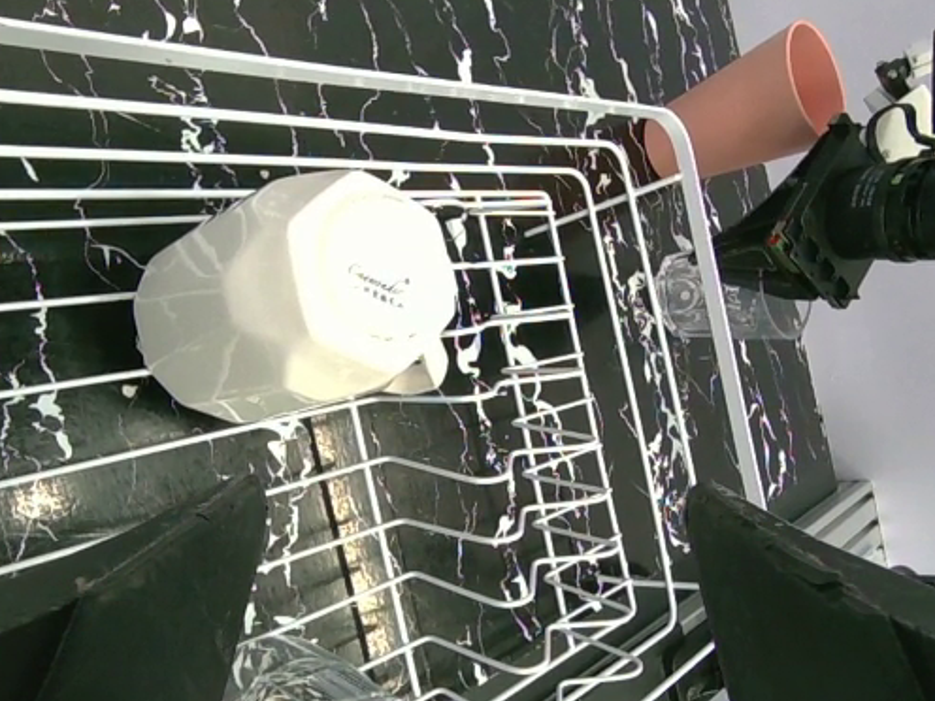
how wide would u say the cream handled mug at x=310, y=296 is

0.073m

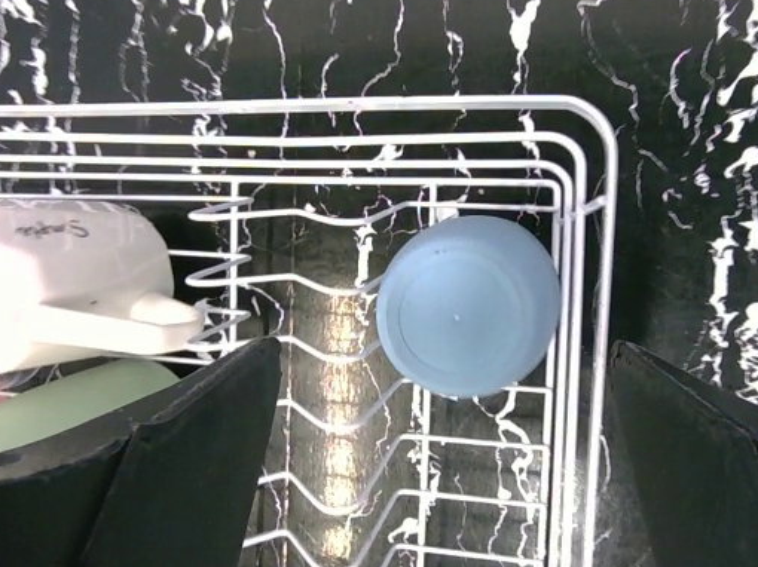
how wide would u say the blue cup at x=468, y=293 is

0.064m

